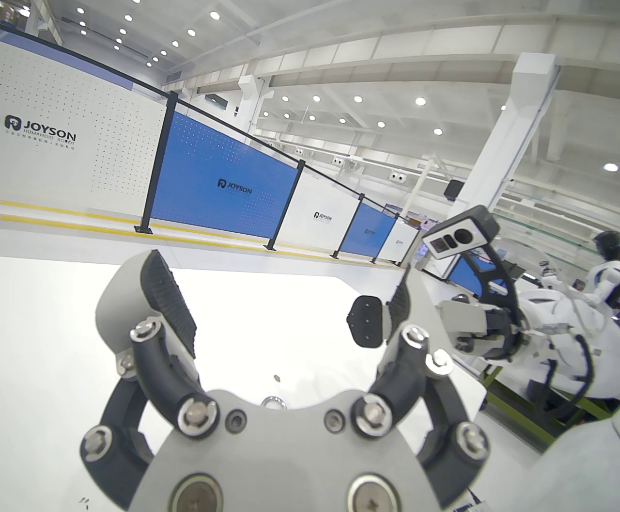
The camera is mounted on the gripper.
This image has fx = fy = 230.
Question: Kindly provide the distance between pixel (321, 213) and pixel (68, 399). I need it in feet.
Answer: about 10.8 ft

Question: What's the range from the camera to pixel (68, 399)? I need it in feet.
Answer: about 0.7 ft

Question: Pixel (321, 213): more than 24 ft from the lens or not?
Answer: no

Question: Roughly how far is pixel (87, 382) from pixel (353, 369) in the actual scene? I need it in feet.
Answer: about 1.4 ft

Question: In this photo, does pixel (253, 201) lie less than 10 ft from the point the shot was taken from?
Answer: yes

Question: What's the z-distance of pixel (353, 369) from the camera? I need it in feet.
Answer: about 1.5 ft

